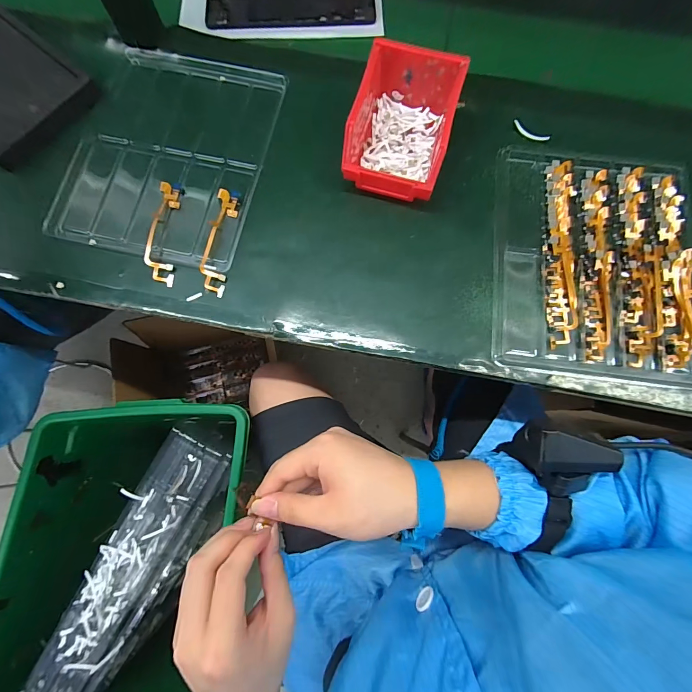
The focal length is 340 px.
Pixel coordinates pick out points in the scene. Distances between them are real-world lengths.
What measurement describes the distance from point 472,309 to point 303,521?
277mm

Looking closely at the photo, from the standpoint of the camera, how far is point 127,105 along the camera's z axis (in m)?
0.448

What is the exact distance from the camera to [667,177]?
1.372ft

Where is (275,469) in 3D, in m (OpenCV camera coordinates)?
(-0.052, 0.091, 0.254)

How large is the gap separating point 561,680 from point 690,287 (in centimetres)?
41.7

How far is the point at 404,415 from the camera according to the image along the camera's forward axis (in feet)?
3.466

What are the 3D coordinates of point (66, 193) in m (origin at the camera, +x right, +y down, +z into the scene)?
(-0.336, -0.183, 0.412)

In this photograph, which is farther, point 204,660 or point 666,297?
point 666,297

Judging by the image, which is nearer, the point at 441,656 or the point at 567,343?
the point at 441,656

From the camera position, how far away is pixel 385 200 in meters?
0.412

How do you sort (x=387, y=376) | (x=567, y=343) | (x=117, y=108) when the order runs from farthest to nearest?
(x=387, y=376) > (x=117, y=108) > (x=567, y=343)

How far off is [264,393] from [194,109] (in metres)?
0.396

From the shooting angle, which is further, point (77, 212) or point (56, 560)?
point (56, 560)

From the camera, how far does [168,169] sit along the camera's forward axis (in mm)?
422

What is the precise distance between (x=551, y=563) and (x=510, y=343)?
207 millimetres

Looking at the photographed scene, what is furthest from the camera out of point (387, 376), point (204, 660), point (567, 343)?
point (387, 376)

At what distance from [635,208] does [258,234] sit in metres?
0.450

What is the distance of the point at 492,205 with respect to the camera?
0.416 meters

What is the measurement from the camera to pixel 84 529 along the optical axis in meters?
0.583

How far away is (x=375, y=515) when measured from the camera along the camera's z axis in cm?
23.1

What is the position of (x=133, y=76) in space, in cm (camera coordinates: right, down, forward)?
(-28.4, -35.9, 45.8)

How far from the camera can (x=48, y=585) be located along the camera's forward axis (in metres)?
0.526

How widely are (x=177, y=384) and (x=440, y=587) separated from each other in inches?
33.47
